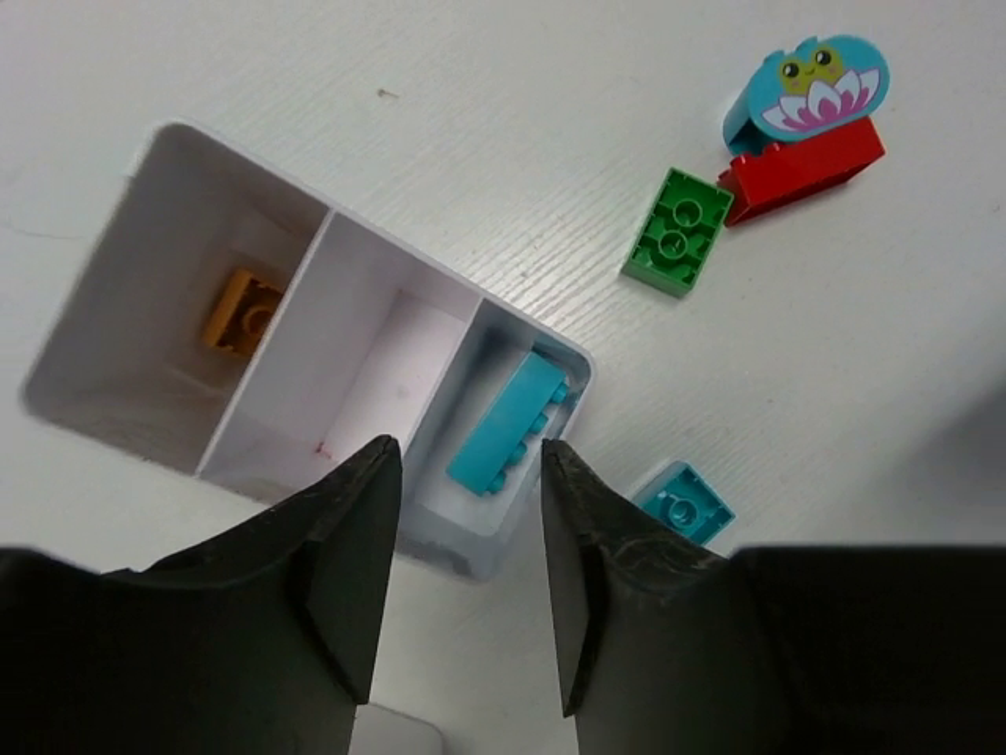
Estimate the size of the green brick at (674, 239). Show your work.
True size ~ 5.1 cm
Opposite edges: (654, 285), (702, 181)
Apparent size = sqrt((702 - 654)**2 + (285 - 181)**2) = 115 px
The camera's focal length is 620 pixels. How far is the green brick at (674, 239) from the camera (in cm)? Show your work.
Depth = focal length * true size / apparent size = 620 * 5.1 / 115 = 27.5 cm
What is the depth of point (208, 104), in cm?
30.9
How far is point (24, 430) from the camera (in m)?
0.305
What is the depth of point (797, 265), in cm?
29.4
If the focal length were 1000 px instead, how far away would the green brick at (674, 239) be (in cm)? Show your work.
Depth = focal length * true size / apparent size = 1000 * 5.1 / 115 = 44.3 cm
